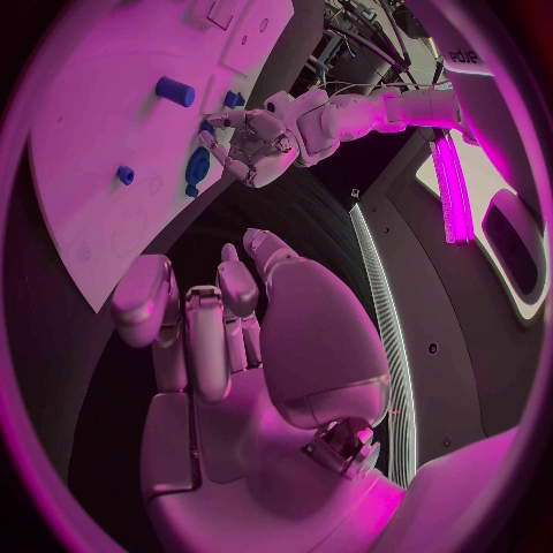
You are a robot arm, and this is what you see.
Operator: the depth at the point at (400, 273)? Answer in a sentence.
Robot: I'd estimate 4.9 ft.
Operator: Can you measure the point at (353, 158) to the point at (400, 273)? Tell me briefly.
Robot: About 6.2 ft apart.
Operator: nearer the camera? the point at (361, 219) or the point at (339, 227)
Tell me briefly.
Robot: The point at (339, 227), it seems.
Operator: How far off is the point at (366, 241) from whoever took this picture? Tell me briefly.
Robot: About 7.3 ft from the camera.
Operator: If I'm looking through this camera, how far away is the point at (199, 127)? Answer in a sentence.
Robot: It's about 0.6 ft away.
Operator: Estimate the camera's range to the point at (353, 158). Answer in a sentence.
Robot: I'd estimate 7.5 ft.
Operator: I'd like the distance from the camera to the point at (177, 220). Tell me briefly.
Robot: 1.0 ft, roughly.
